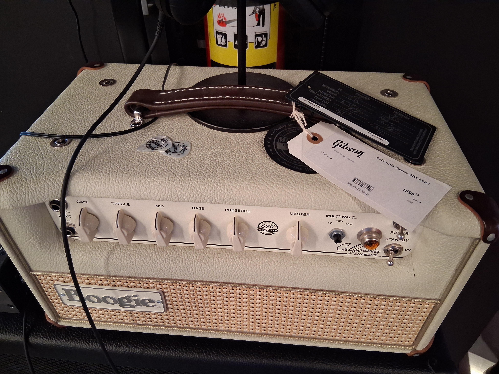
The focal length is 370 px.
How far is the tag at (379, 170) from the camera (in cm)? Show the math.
Edge pixels: (302, 132), (430, 210)
Physical size: about 12.5 cm
Size in the image = sqrt((430 - 302)^2 + (210 - 132)^2) = 150 px
Distance from the camera = focal length * physical size / size in the image = 370 * 12.5 / 150 = 30.8 cm
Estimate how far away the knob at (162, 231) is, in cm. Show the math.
Edge pixels: (165, 217), (158, 246)
Physical size: about 2.4 cm
Size in the image = sqrt((165 - 158)^2 + (246 - 217)^2) = 30 px
Distance from the camera = focal length * physical size / size in the image = 370 * 2.4 / 30 = 29.6 cm
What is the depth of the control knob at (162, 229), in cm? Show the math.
Edge pixels: (165, 217), (158, 246)
Physical size: about 2.4 cm
Size in the image = sqrt((165 - 158)^2 + (246 - 217)^2) = 30 px
Distance from the camera = focal length * physical size / size in the image = 370 * 2.4 / 30 = 29.6 cm
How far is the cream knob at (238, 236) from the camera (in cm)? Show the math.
Edge pixels: (240, 221), (233, 250)
Physical size: about 2.4 cm
Size in the image = sqrt((240 - 233)^2 + (250 - 221)^2) = 30 px
Distance from the camera = focal length * physical size / size in the image = 370 * 2.4 / 30 = 29.6 cm
